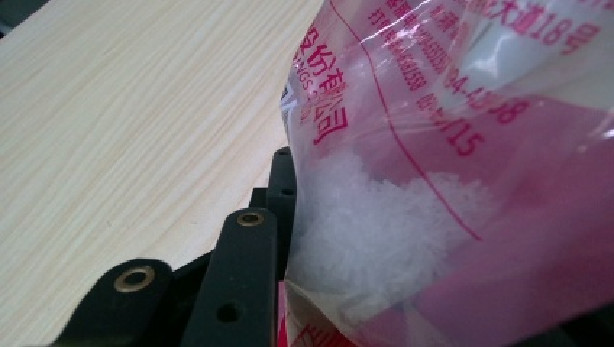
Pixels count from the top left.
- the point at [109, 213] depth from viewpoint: 17.7 cm
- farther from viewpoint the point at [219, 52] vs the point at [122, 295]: The point at [219, 52]
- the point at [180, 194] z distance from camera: 17.1 cm
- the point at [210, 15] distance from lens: 25.0 cm
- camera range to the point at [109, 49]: 26.3 cm
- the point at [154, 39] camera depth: 25.3 cm
